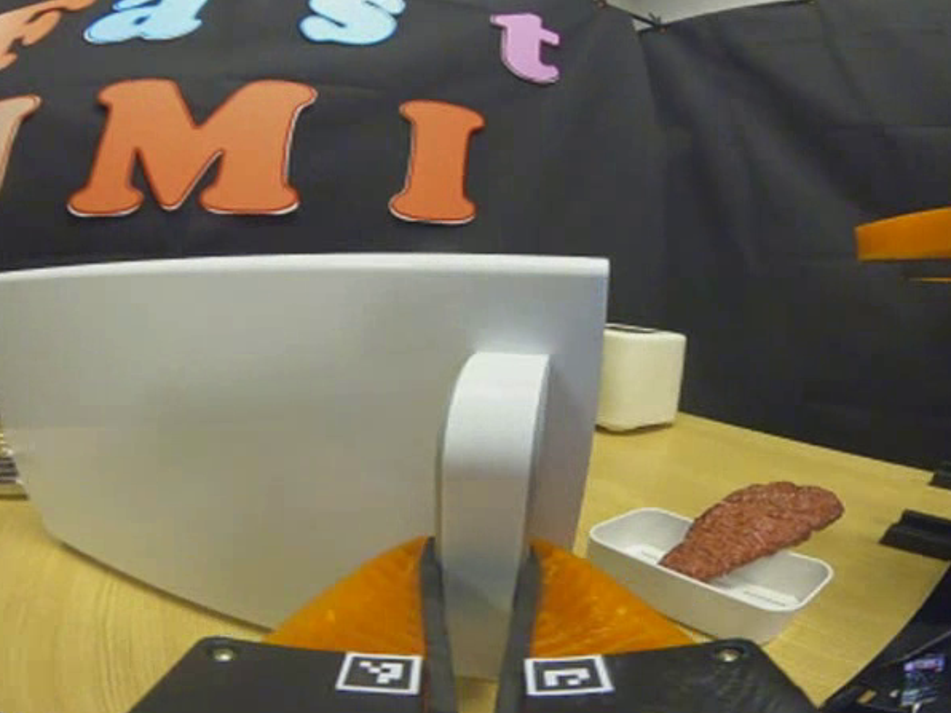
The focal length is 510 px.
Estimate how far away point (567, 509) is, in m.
0.149
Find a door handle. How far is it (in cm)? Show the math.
Position in the image: (487, 471)
Opposite edges: (437, 507), (527, 519)
Span in pixels = √((527 - 437)² + (519 - 507)²) = 91 px
Actual span ≈ 2.2 cm
Depth = focal length × actual span / span in pixels = 510 × 2.2 / 91 = 12.3 cm
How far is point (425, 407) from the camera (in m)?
0.144
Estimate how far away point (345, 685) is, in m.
0.067
